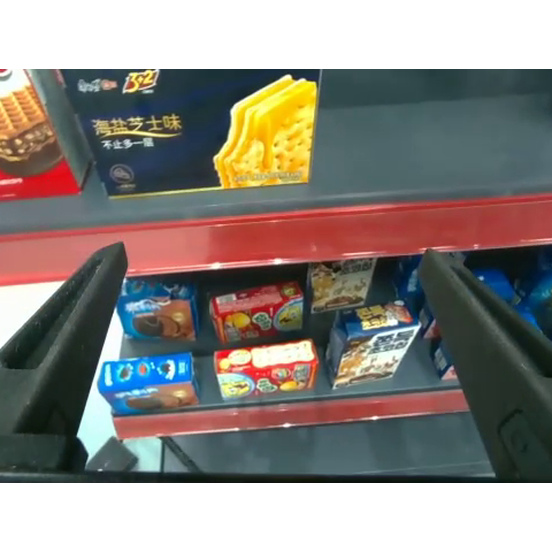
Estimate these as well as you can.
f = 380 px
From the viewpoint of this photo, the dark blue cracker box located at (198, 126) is 257 mm away.
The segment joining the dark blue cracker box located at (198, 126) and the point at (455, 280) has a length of 205 mm.
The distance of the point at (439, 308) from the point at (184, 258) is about 215 mm.
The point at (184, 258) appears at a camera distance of 296 mm.
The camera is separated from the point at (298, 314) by 667 mm.
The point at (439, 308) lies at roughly 120 mm from the camera.
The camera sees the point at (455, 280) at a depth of 111 mm.
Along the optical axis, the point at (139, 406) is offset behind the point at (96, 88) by 365 mm.
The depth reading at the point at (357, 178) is 319 mm.
